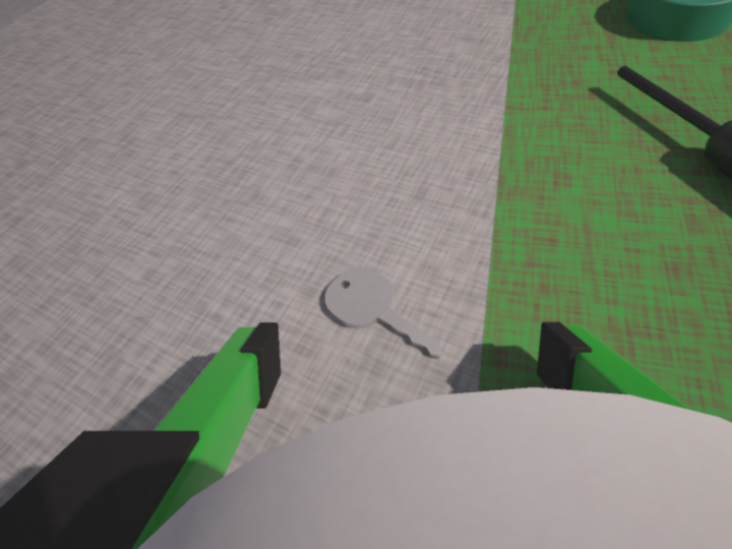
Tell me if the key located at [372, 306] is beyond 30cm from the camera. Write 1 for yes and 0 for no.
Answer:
0
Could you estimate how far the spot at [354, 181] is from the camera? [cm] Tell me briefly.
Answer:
Roughly 22.0cm from the viewpoint.
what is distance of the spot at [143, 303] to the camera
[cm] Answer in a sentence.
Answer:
The camera is 19.1cm from the spot at [143, 303].
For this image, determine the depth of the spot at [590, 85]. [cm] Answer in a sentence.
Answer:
It's about 24.2cm away.
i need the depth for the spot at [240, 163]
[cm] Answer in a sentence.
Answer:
I'd say 23.9cm.
